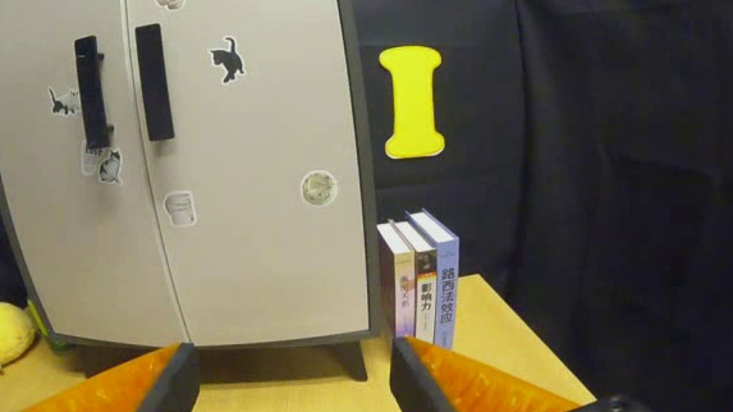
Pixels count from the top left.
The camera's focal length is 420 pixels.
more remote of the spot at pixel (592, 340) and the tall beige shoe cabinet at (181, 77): the spot at pixel (592, 340)
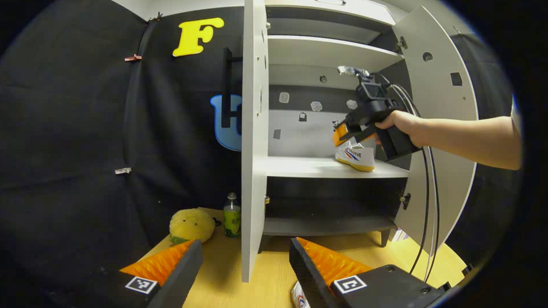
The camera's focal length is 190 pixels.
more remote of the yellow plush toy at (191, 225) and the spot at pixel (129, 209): the spot at pixel (129, 209)
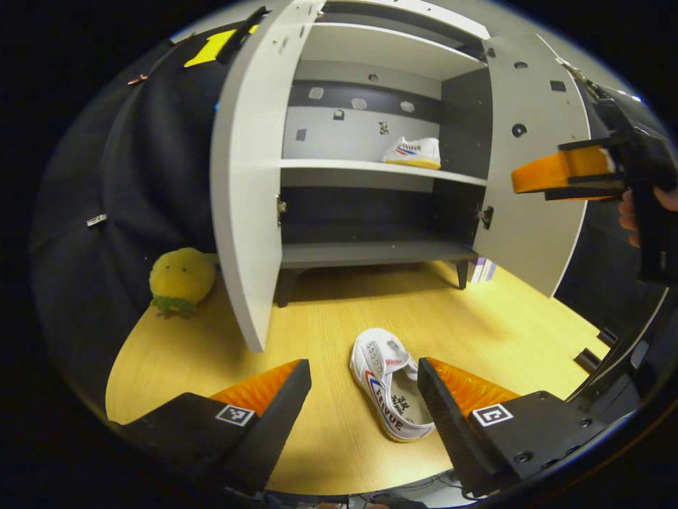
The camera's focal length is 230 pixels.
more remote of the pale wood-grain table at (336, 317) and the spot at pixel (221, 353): the pale wood-grain table at (336, 317)
